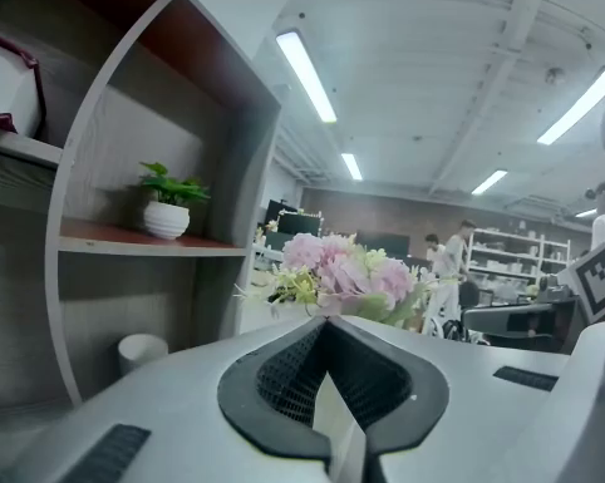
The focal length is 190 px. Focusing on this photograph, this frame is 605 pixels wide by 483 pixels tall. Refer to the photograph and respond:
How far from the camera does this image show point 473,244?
3.289 meters

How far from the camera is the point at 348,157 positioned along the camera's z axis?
304.8 centimetres

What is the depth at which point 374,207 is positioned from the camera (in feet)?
14.866

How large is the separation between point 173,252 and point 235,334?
19.2 cm

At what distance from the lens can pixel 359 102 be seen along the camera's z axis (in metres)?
2.035

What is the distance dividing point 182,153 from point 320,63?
2201 mm

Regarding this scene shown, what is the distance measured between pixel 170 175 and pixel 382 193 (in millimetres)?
4851

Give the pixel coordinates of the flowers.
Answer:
(340, 277)

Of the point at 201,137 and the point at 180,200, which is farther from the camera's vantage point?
the point at 201,137

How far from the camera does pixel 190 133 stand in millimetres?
285

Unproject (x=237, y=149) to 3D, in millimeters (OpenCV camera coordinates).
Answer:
(-128, -175, 335)

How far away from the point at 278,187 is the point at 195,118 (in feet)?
14.730

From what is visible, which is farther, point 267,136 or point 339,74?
point 339,74

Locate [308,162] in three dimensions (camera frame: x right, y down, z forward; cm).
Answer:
(11.0, -177.5, 402.3)

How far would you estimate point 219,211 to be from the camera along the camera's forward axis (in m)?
0.341

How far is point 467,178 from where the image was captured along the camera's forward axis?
303.1 centimetres

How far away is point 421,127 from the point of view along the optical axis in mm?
2157

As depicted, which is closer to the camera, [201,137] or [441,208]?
[201,137]
